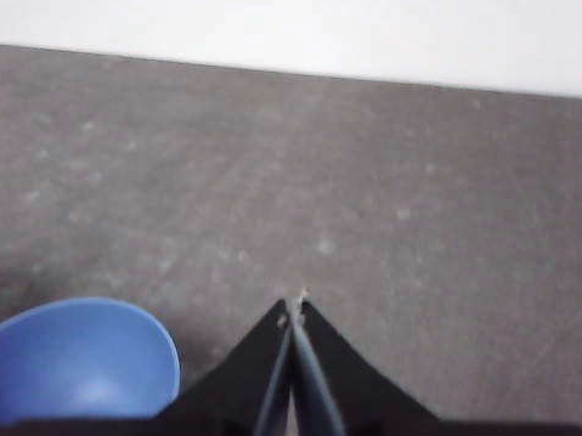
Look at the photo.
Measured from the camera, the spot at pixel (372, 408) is 8.2cm away.
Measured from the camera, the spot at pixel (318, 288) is 47.1cm away.
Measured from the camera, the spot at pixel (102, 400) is 38.2cm away.
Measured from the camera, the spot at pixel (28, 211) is 57.1cm away.
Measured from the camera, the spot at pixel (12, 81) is 81.3cm away.
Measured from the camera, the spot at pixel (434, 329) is 43.2cm away.
